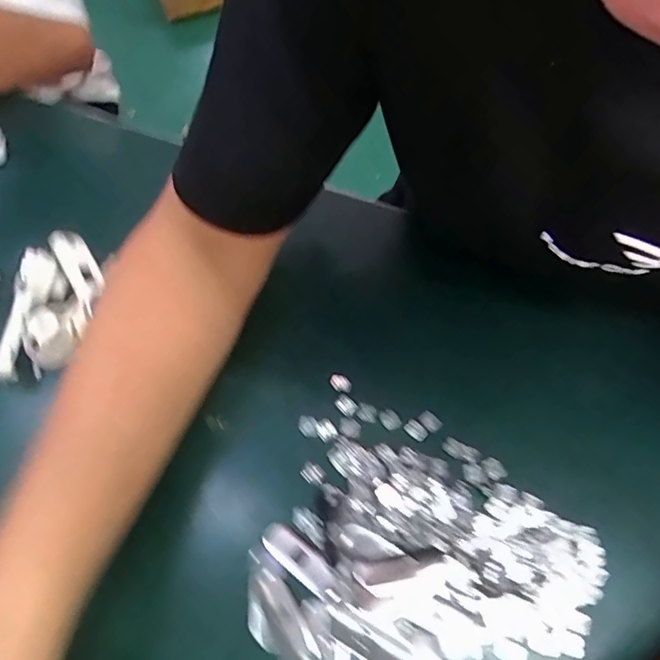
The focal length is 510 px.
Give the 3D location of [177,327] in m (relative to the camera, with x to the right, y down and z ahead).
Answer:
(-0.091, -0.002, 0.302)

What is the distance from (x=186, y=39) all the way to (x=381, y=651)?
1765 millimetres

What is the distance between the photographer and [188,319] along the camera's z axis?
0.306m

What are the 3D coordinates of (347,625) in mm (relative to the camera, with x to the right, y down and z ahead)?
(10, 164, 281)

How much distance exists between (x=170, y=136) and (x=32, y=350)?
1322 millimetres

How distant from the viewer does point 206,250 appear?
31.0cm

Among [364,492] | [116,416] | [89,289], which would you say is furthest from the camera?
[89,289]

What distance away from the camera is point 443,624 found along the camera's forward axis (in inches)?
11.01

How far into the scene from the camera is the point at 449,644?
274mm

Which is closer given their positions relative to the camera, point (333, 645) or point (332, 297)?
point (333, 645)

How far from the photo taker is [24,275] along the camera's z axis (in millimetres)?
367

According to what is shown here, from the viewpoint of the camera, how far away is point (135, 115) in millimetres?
1446

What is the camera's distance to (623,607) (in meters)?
0.296

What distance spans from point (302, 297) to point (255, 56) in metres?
0.166

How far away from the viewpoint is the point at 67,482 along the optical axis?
0.258 meters

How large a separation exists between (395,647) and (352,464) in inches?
3.94

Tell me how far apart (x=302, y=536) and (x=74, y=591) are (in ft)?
0.403

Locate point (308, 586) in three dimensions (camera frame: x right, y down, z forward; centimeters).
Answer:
(-1.2, 14.7, 29.1)

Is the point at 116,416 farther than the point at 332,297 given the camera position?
No

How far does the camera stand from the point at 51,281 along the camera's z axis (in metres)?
0.377

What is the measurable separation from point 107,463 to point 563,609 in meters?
0.261

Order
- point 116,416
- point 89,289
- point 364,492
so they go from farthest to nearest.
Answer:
point 89,289 > point 364,492 > point 116,416

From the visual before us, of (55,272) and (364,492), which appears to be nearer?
(364,492)
